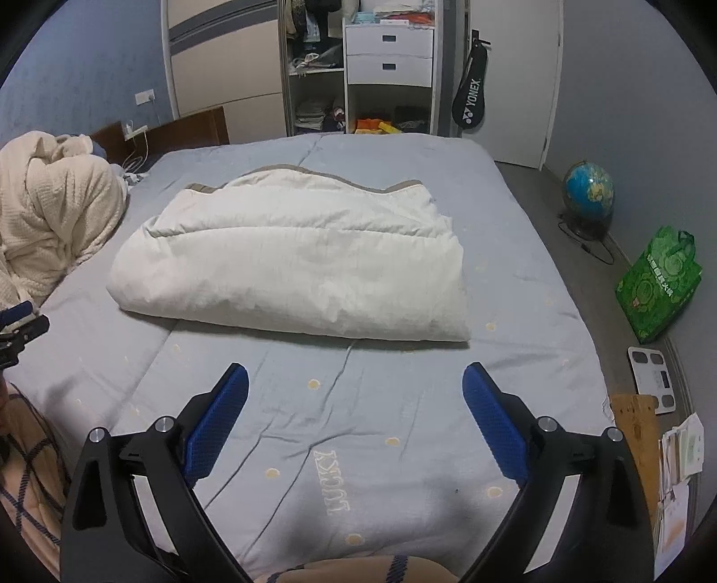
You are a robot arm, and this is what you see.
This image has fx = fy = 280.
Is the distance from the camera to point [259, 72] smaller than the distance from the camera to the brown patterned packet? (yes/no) No brown patterned packet in view.
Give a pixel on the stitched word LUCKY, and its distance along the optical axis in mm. [338, 482], 204 millimetres
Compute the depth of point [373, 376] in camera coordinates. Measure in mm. 288
